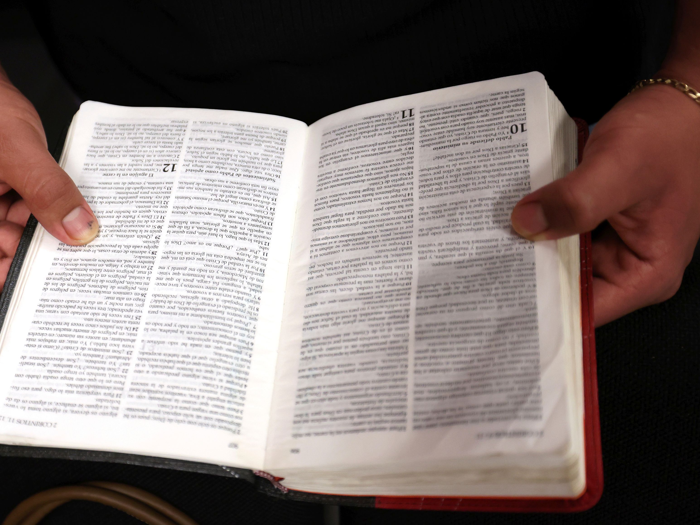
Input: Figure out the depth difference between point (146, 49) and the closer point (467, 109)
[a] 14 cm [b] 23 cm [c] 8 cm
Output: [c]
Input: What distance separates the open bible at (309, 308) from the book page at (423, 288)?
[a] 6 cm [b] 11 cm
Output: [a]
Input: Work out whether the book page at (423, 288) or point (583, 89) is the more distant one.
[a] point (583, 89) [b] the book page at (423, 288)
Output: [a]
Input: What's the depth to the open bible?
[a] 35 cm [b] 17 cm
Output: [a]
